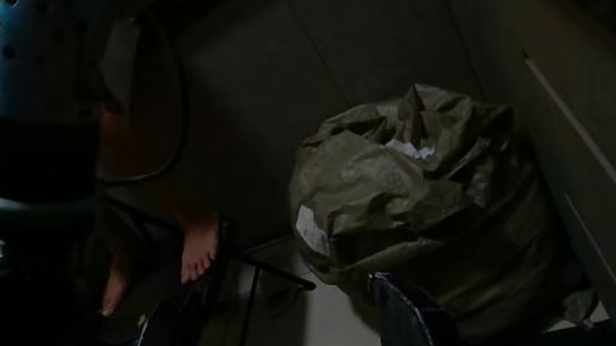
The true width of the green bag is 47.6 cm.
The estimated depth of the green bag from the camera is 80.1 cm.
